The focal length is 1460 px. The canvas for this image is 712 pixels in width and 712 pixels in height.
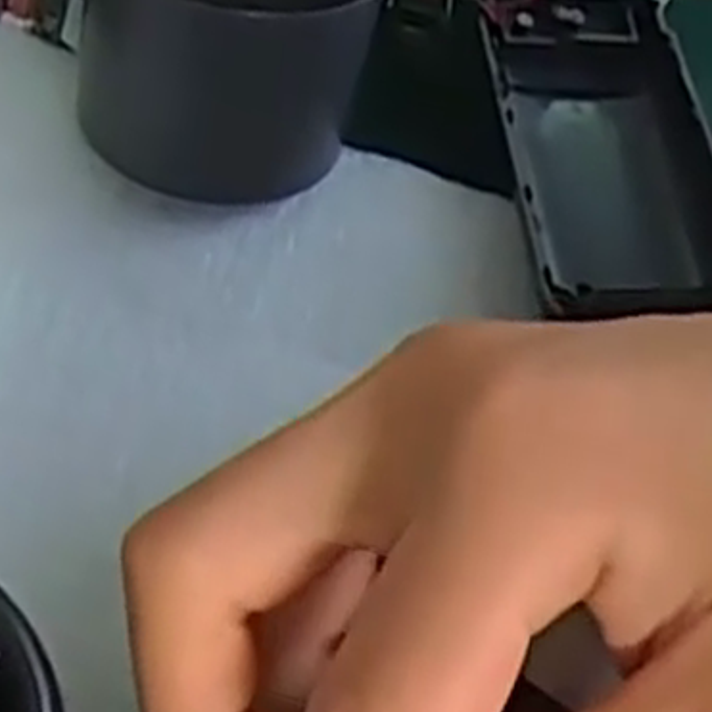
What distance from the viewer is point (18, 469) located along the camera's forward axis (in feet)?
0.81

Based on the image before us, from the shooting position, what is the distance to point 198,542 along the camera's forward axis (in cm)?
18.4

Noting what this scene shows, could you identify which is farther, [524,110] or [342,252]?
[524,110]

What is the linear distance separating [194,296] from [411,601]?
11.6 cm

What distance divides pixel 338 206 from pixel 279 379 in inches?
1.64

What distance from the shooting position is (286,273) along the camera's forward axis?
277 millimetres

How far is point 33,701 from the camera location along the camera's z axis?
0.17 m

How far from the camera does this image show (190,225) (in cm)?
28.0

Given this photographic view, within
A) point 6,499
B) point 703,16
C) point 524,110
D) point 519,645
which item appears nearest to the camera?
point 519,645

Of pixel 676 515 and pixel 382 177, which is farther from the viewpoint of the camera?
pixel 382 177

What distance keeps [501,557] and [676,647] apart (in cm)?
2.5

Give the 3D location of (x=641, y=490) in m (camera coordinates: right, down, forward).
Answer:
(0.033, 0.015, 0.172)

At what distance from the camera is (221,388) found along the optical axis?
26.4 cm

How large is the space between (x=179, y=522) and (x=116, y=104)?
12.6cm

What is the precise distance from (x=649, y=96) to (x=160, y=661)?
0.590 feet

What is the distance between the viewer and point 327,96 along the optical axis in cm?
30.1

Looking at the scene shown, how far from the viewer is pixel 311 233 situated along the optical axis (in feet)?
0.93

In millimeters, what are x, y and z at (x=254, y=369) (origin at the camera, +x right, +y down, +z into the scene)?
(-19, 2, 267)

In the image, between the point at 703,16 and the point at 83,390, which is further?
the point at 703,16

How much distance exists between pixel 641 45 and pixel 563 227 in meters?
0.05

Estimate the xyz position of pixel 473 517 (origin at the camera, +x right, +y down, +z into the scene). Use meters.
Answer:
(0.013, 0.018, 0.171)

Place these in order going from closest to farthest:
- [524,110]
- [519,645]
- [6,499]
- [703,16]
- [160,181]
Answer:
[519,645]
[6,499]
[160,181]
[524,110]
[703,16]

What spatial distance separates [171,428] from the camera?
0.847 ft
